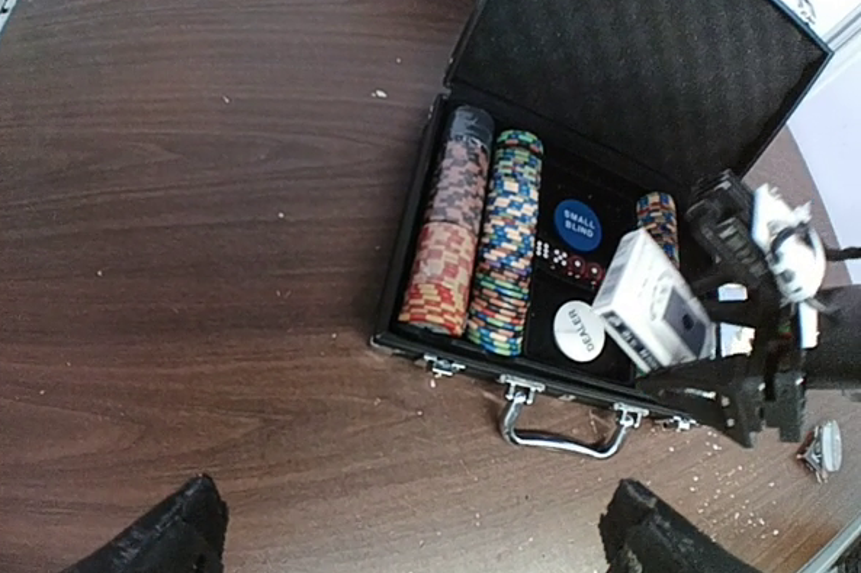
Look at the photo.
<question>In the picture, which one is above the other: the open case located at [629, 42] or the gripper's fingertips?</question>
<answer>the open case located at [629, 42]</answer>
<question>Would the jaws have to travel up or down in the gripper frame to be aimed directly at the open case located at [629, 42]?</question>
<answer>up</answer>
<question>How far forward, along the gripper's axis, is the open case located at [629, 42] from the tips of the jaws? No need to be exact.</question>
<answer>about 31 centimetres</answer>
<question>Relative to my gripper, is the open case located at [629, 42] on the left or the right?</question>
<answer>right</answer>
